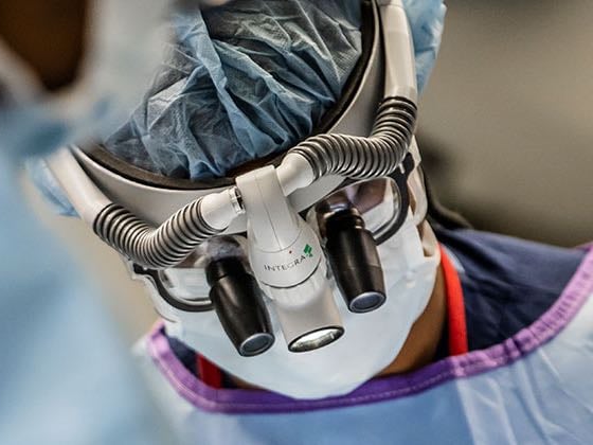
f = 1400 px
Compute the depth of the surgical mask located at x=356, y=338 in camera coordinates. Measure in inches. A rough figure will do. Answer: 29 inches
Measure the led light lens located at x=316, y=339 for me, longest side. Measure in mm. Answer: 28 millimeters
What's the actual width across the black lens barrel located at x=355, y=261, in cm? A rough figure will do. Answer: 2 centimeters
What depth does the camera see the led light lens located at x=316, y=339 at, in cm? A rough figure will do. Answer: 69 centimeters
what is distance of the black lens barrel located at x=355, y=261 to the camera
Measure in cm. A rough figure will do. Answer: 66 centimeters
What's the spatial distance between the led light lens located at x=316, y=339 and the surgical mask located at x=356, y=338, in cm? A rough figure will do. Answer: 4 centimeters
